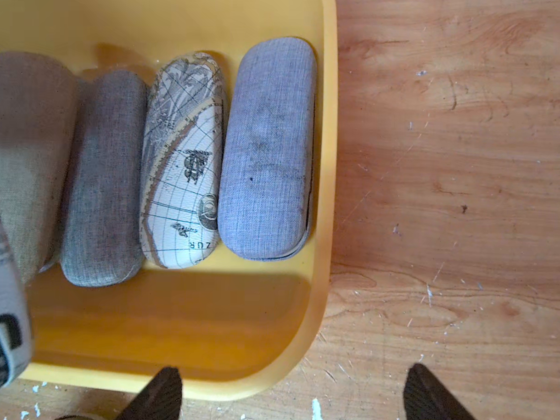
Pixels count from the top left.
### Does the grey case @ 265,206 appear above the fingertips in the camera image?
yes

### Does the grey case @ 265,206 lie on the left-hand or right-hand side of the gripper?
left

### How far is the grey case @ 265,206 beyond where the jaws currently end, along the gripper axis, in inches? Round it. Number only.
4

